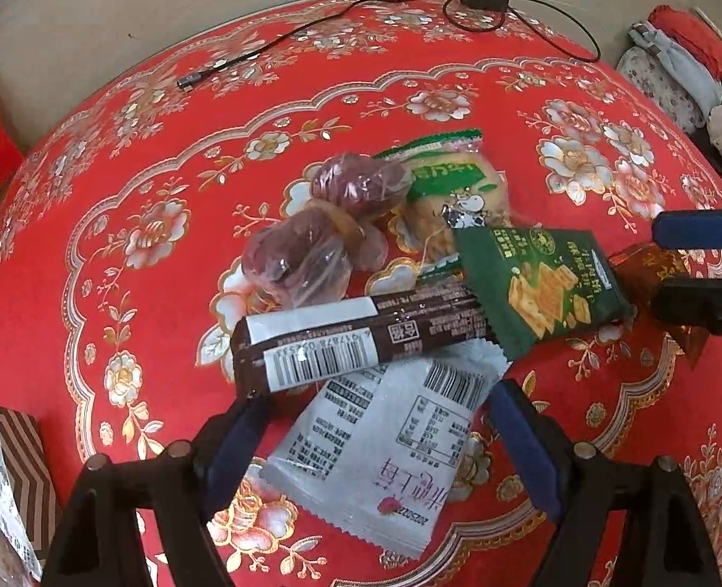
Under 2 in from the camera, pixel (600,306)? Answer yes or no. No.
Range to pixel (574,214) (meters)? 0.150
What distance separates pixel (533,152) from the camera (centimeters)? 17.0
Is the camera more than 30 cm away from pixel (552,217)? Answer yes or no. No.
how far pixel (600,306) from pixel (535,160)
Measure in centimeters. 10.2
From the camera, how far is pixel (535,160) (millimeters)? 167
